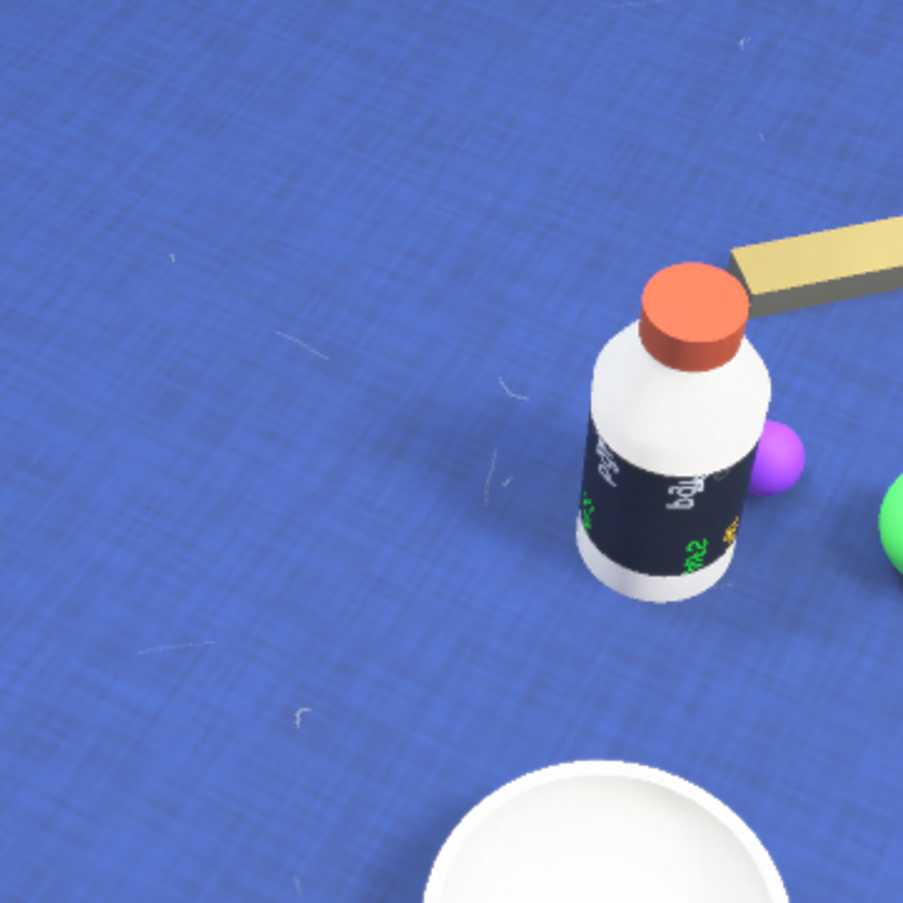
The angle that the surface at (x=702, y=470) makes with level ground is 90°.
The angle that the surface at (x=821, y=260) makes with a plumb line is 90°.
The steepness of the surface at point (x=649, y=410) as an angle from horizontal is 59°.
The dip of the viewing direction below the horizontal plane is 52°.
